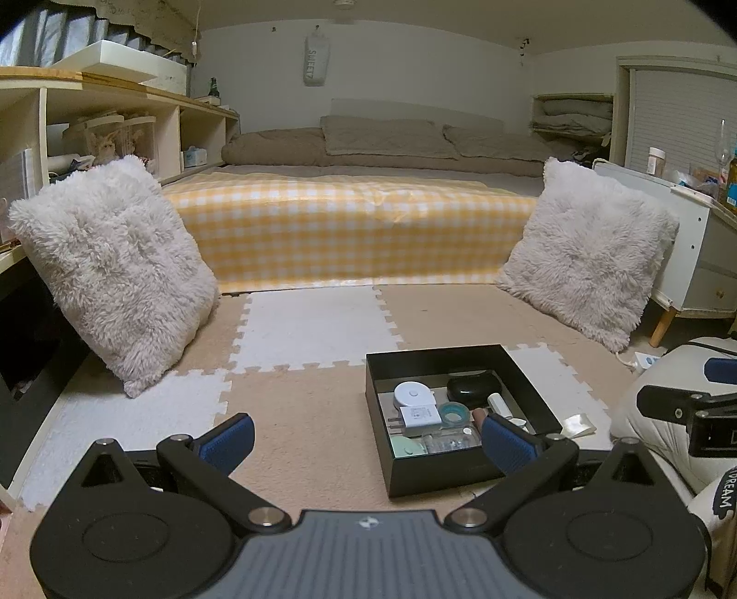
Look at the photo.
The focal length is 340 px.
d_depth(the surface at (327, 94), the surface at (125, 448)) ... 132 centimeters
d_depth(the surface at (300, 376), the surface at (498, 452)) ... 39 centimeters
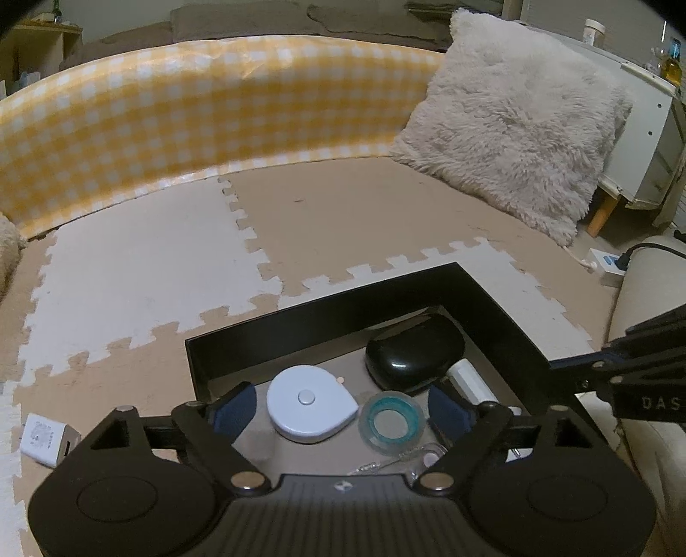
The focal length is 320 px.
d_depth(the surface at (559, 291), the surface at (219, 301)) ... 7 centimeters
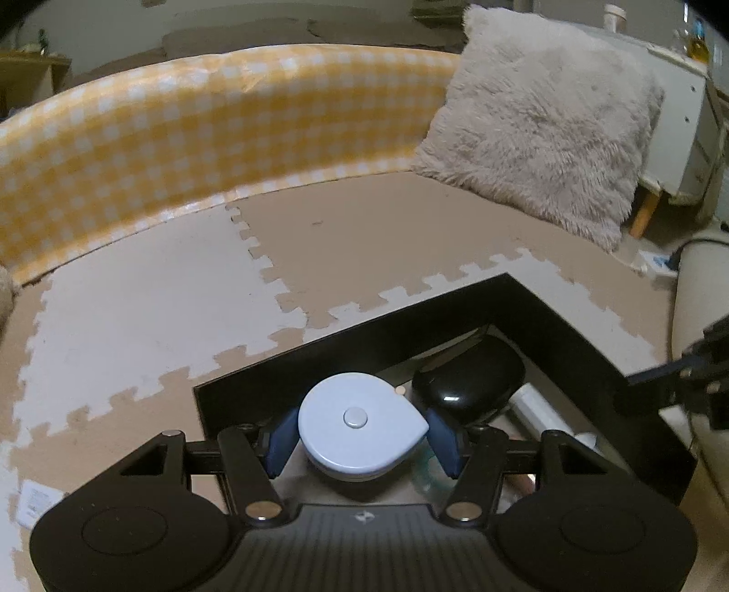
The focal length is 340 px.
d_depth(the surface at (479, 170), the surface at (193, 420)) ... 25 centimeters
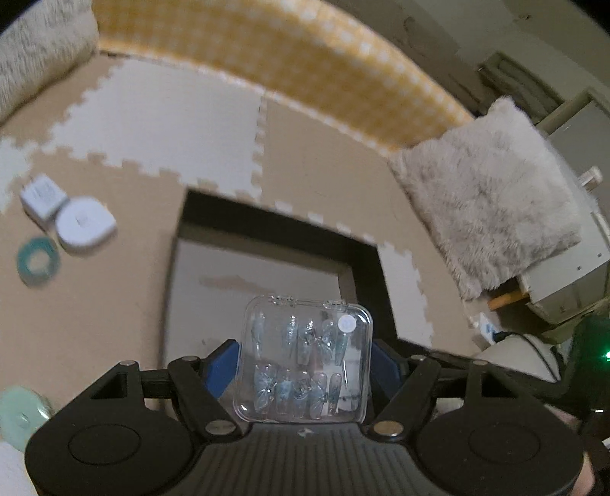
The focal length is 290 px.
d_depth(the surface at (391, 47), the surface at (366, 287)) ... 9 centimeters
